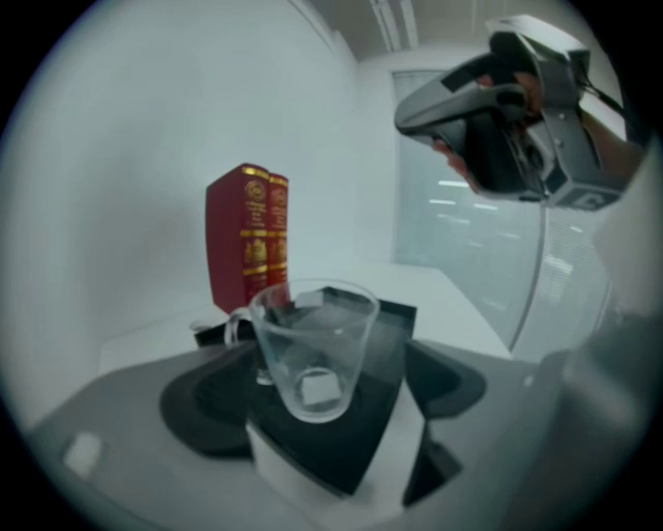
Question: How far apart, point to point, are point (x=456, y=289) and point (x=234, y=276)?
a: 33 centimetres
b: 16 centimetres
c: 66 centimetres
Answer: c

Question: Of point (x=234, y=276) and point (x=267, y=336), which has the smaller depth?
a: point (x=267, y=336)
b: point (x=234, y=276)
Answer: a

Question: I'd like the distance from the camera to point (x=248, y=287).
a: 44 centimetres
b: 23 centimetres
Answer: b

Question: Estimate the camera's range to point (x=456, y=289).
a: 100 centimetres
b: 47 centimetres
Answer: b

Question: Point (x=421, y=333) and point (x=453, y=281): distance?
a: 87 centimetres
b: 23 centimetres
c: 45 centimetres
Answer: a

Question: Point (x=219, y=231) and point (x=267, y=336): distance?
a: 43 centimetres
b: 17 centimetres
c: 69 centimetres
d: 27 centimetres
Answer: d

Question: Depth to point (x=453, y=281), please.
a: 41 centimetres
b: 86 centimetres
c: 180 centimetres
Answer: b

